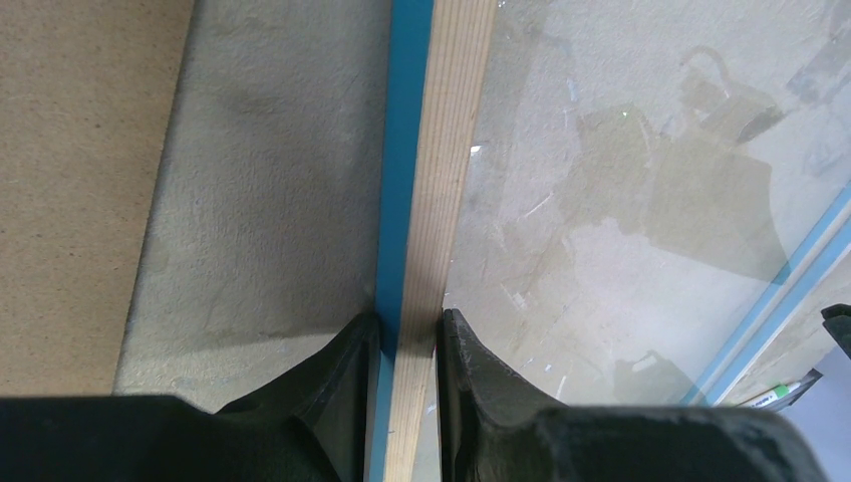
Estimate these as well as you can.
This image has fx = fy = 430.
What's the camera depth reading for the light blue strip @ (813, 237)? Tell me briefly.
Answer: From the lens, the light blue strip @ (813, 237) is about 301mm away.
